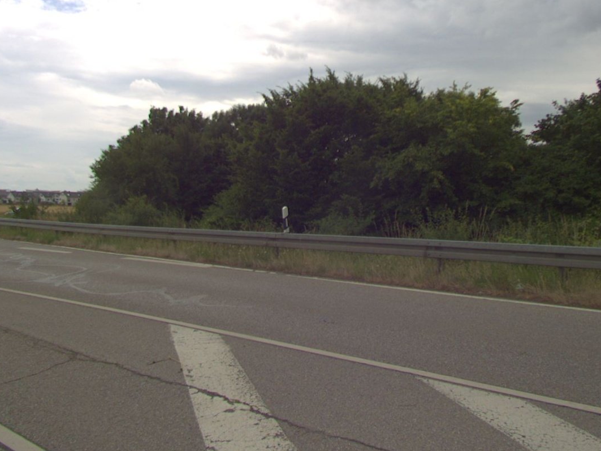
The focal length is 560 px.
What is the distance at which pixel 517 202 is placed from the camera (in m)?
17.9

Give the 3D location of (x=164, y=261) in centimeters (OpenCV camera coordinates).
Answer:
(-336, 86, 1384)

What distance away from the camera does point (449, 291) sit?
9124 mm

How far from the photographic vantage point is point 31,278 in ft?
35.1

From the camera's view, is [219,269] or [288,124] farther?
[288,124]

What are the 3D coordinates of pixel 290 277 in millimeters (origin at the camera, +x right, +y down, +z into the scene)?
(-198, 954, 10854)

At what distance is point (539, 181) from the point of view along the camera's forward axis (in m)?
18.1

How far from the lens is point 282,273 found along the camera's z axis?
11398 millimetres

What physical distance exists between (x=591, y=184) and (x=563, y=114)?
4.27 m

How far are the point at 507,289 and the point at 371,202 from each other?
11.2 m

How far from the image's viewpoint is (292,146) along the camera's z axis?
20.4 metres

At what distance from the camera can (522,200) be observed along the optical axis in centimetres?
1842

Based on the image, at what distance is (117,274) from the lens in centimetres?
1150

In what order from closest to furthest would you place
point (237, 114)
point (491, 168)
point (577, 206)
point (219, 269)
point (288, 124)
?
point (219, 269), point (577, 206), point (491, 168), point (288, 124), point (237, 114)

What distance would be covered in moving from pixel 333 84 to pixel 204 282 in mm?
15432

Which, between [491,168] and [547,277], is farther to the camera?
[491,168]

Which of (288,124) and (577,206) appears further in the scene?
(288,124)

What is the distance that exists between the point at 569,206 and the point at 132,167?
1933 cm

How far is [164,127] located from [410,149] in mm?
25870

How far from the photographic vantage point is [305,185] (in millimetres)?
21842

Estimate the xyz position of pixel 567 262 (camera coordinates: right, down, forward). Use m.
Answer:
(3.93, 0.52, 8.56)

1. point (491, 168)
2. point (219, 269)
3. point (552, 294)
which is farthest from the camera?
point (491, 168)

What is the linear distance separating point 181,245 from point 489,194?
9.96m
